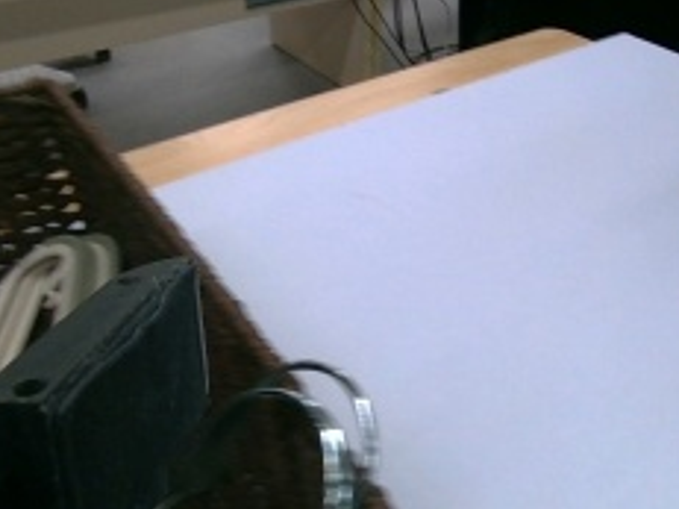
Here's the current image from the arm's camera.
- lens-to-surface at (433,481) distance: 11.2 inches
- less depth (the surface at (36,410) vs the surface at (483,89)): The surface at (36,410)
- distance camera to the surface at (286,257): 16.2 inches
- depth reading for the surface at (1,107): 13.2 inches
- the surface at (483,89) ↔ the surface at (433,481) distance: 16.3 inches
- farther from lens, the surface at (389,136) or the surface at (430,51): The surface at (430,51)
- direct distance the surface at (286,257)–the surface at (36,410): 13.7 inches
